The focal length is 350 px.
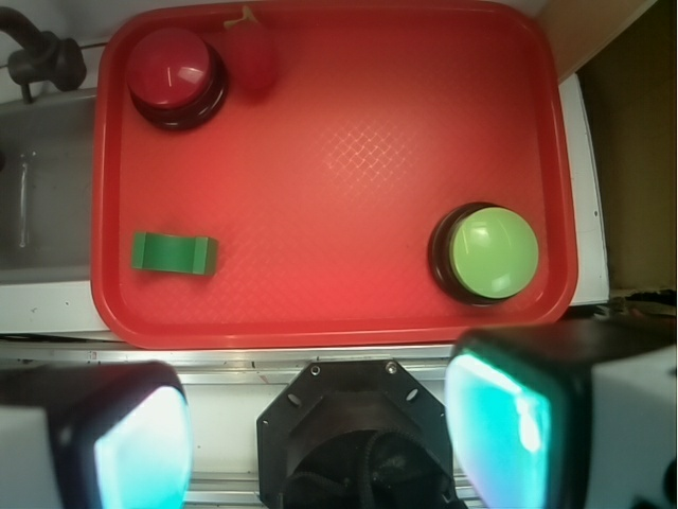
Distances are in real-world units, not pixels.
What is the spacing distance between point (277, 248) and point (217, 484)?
20.6cm

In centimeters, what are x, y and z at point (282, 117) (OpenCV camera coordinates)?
(-3.5, -12.4, 30.2)

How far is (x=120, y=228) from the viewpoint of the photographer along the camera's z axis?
296mm

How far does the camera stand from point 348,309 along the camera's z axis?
29.3cm

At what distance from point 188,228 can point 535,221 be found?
0.30m

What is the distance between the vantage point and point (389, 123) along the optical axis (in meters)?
0.30

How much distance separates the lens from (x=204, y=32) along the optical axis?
0.976ft

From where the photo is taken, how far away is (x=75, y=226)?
0.30 m

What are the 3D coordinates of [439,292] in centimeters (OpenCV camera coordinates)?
(9.9, 2.7, 29.4)

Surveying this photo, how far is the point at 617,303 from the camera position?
298mm

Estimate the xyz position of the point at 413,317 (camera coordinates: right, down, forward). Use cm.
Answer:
(7.7, 4.9, 29.2)

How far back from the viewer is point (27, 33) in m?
0.25

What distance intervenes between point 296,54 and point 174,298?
0.780 feet

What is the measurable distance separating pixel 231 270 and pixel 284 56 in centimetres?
19.4

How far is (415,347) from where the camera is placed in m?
0.29

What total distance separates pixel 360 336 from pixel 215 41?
0.926 ft

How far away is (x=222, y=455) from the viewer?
0.29 m

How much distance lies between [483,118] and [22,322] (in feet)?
1.49
